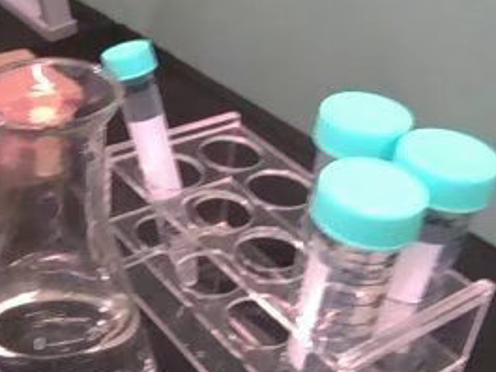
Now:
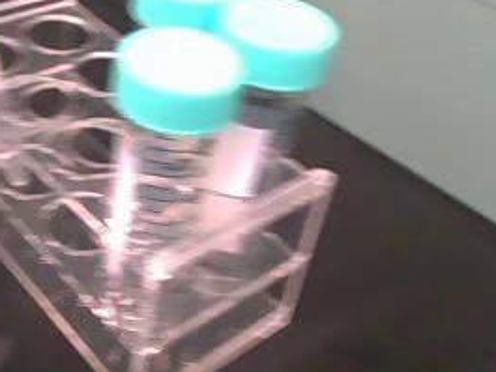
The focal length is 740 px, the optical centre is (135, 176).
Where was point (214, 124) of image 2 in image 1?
[403, 241]
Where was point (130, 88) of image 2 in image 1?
[329, 210]
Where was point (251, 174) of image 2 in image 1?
[421, 283]
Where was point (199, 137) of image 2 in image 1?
[389, 252]
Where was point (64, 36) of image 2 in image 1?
[231, 153]
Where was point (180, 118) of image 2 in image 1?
[374, 236]
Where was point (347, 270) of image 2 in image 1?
out of view
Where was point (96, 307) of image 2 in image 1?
out of view
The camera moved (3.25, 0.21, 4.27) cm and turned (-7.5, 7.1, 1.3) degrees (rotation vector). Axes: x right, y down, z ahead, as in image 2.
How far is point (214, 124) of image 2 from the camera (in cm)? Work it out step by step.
Same point in image 1: (403, 241)
Lens distortion: small
Without the rotation = (403, 241) rotated by (7.5, -7.1, -1.3) degrees = (303, 138)
Parallax in x = 303 − 214 = 89 px
Pixels from centre = 303 − 135 = 168 px
Depth = (focal length × move right − pixels from centre × move ahead) ÷ parallax = (740 × 3.25 − 168 × 4.27) ÷ 89 = (2405 − 717.36) ÷ 89 = 1687.64 ÷ 89 = 19.0 cm
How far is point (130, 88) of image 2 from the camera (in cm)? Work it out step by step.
Same point in image 1: (329, 210)
Lens distortion: small
Without the rotation = (329, 210) rotated by (7.5, -7.1, -1.3) degrees = (234, 110)
Parallax in x = 234 − 130 = 104 px
Pixels from centre = 234 − 135 = 99 px
Depth = (focal length × move right − pixels from centre × move ahead) ÷ parallax = (740 × 3.25 − 99 × 4.27) ÷ 104 = (2405 − 422.73) ÷ 104 = 1982.27 ÷ 104 = 19.1 cm
